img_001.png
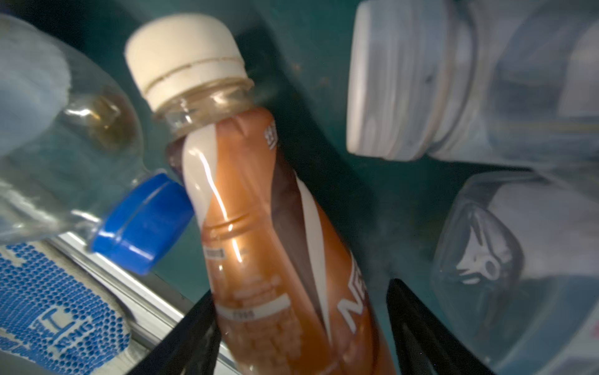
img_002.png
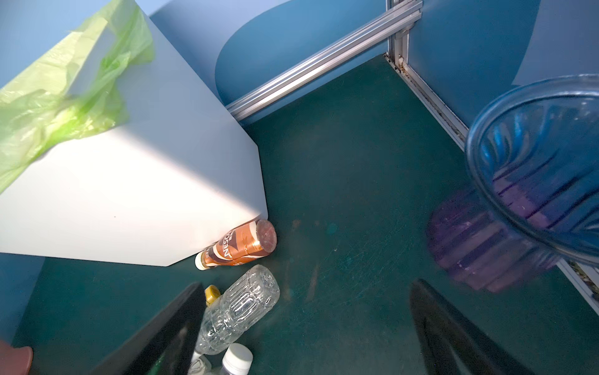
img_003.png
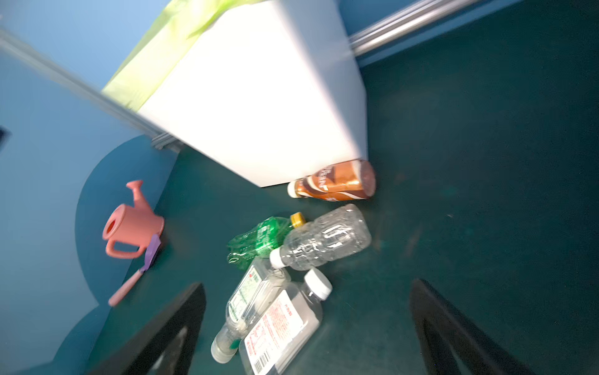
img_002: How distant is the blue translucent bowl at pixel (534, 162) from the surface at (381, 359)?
259 mm.

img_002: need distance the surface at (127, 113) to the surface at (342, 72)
442 mm.

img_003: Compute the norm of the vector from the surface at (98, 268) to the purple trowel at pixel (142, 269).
165 mm.

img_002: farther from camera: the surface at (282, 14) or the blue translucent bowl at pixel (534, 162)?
The surface at (282, 14).

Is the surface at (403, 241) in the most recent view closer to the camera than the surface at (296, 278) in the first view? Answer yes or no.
No.

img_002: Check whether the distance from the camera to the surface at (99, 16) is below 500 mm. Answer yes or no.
Yes.

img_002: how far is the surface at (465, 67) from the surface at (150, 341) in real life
462 mm.

